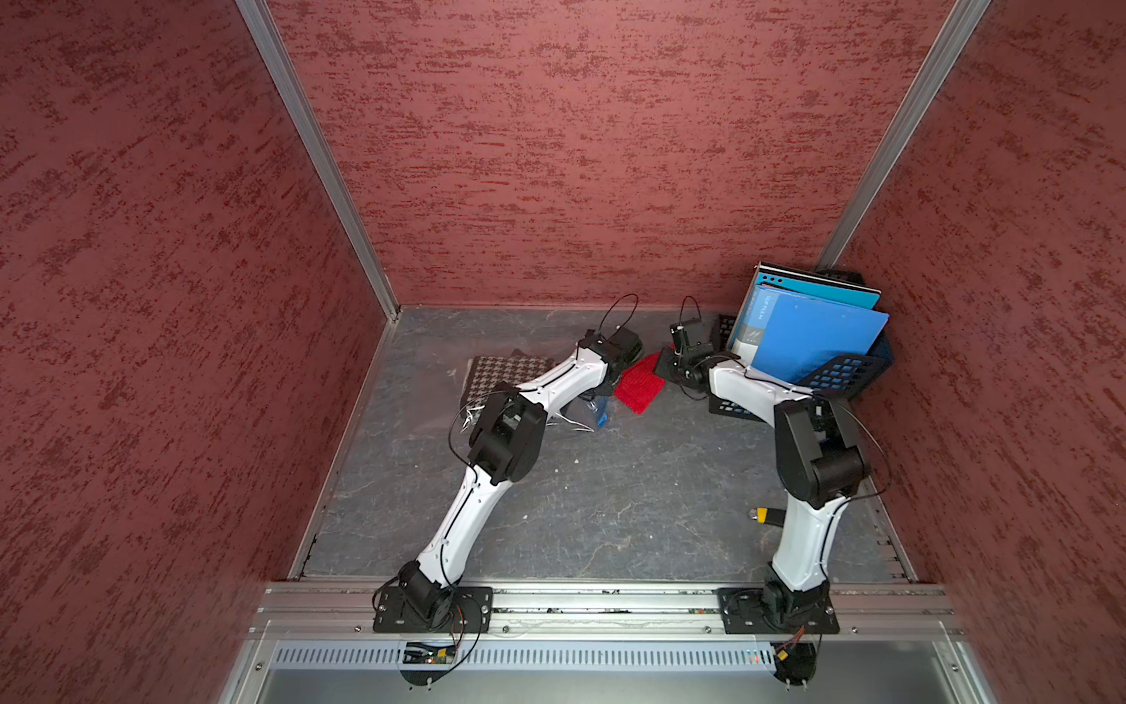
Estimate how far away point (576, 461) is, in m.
0.940
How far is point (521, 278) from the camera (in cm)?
118.2
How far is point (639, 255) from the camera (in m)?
1.109
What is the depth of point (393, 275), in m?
1.183
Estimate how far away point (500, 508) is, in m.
0.870
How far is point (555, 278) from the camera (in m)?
1.174
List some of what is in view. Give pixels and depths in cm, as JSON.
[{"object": "teal document folder", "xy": [767, 277], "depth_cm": 87.6}]
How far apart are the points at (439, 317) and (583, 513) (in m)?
0.686
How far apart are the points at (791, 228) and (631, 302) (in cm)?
45.2
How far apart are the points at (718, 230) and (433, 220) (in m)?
0.703
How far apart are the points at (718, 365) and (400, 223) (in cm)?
82.7
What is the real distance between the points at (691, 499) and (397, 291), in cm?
95.8
